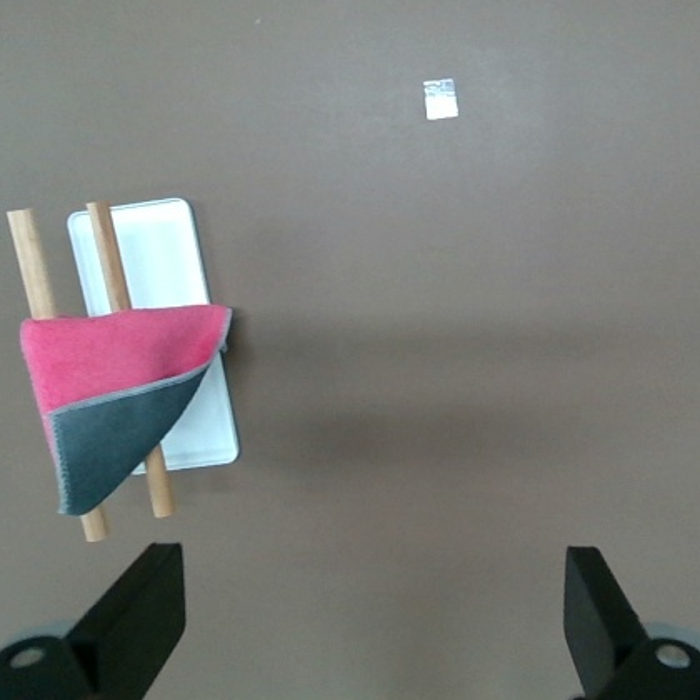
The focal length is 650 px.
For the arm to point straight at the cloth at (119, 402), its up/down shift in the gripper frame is 2.6 centimeters down.
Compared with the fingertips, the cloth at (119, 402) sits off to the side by 20.2 centimeters to the left.
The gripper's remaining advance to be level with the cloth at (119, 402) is 28.9 centimeters.
